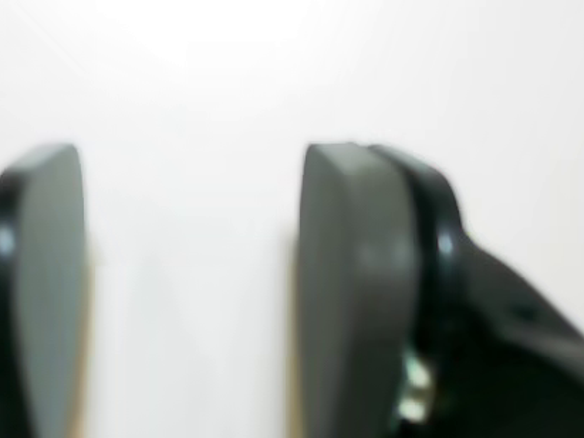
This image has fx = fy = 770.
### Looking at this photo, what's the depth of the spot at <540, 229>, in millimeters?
143 millimetres

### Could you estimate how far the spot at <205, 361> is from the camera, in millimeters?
137 millimetres

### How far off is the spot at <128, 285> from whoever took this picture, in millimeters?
136 millimetres

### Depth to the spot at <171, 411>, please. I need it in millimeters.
136 millimetres

